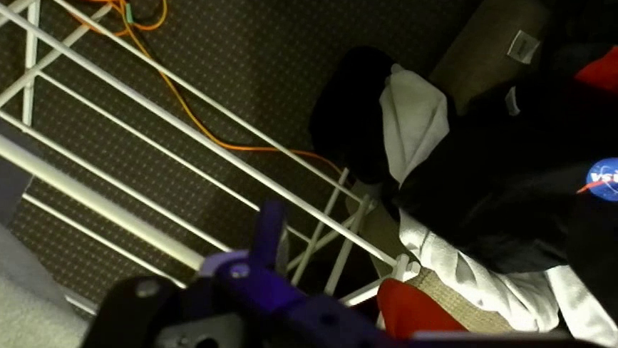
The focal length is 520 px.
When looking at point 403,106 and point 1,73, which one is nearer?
point 403,106

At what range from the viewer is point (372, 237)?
0.995 metres

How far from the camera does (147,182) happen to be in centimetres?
135.3

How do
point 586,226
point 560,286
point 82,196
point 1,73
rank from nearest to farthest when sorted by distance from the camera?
point 586,226, point 82,196, point 560,286, point 1,73

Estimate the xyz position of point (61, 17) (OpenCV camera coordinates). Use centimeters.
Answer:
(-57.7, -36.7, 124.7)

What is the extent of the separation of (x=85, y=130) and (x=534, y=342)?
1366 mm

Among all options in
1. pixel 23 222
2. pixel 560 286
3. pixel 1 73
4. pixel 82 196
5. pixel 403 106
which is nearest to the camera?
pixel 82 196

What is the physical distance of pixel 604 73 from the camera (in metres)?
0.716

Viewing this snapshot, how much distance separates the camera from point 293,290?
0.107m

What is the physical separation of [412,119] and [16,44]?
99.9 cm

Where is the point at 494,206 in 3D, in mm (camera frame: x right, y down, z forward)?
(243, 42, 674)

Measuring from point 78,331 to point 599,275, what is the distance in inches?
12.11

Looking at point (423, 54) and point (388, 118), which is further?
point (423, 54)

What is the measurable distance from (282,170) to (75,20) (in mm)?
607

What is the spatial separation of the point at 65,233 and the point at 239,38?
669 millimetres

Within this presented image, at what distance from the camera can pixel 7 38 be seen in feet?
4.128

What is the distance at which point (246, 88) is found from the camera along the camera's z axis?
1.316 metres

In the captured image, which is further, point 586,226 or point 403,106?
point 403,106

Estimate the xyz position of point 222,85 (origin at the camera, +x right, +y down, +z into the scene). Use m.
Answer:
(-0.214, -0.220, 1.311)

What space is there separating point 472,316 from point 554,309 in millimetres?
115

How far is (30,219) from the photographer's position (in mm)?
1359

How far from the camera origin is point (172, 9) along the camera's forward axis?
126.9 cm

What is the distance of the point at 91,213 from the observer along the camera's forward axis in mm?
1361
